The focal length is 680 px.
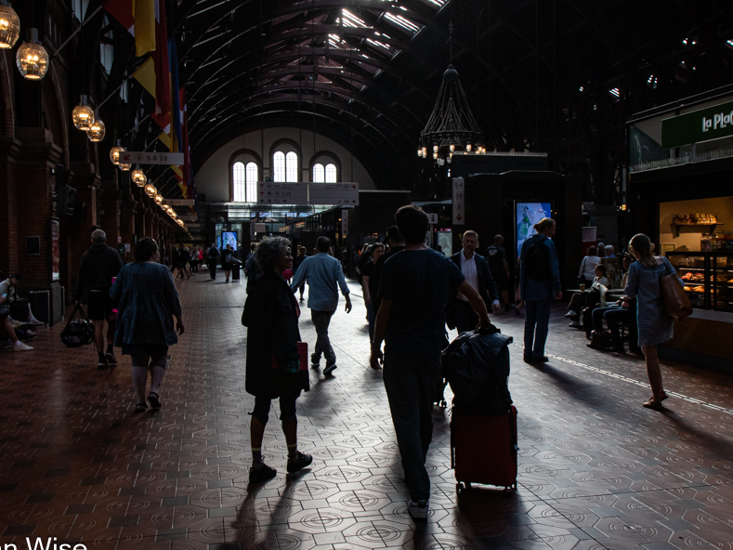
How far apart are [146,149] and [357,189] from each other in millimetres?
8870

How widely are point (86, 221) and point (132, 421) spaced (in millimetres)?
12126

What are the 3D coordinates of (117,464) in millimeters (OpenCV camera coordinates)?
(-1560, 1184, 4293)

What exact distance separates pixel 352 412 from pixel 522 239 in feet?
34.8

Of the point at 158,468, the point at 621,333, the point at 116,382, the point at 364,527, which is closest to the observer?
the point at 364,527

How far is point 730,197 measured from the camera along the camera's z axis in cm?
880

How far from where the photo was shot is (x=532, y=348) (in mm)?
7980

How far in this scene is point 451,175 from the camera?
1765 centimetres

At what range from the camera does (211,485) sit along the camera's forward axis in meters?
3.89

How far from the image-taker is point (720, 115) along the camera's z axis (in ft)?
25.9

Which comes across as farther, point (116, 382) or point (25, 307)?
point (25, 307)

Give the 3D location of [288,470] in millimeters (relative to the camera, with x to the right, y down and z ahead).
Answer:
(-469, 1175, 4108)

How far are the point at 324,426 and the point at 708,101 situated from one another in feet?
21.8

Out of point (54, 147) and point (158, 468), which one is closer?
point (158, 468)

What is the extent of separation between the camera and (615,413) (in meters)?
5.45

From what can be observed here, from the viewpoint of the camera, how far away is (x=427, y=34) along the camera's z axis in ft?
102

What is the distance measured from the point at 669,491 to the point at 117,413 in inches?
164

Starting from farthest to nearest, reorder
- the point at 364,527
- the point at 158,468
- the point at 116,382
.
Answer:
1. the point at 116,382
2. the point at 158,468
3. the point at 364,527

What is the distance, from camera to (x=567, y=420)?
527 centimetres

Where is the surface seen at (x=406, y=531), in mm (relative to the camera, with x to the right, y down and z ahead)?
(190, 1218, 3240)

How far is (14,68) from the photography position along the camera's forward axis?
11.7 m

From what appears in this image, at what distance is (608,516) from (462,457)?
79 centimetres
